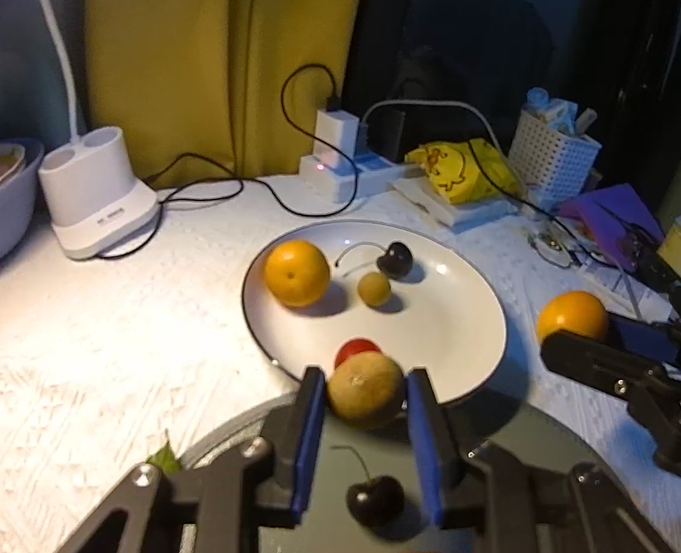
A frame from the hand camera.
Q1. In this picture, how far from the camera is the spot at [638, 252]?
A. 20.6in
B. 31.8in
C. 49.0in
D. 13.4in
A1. D

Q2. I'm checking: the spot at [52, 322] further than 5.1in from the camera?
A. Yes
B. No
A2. A

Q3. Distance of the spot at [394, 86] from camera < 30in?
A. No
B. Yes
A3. B

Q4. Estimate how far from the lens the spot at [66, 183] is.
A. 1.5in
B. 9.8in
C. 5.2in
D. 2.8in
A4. B

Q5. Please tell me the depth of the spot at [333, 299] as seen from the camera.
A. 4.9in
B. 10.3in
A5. B

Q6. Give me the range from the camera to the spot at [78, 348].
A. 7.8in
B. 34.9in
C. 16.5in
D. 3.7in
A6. A

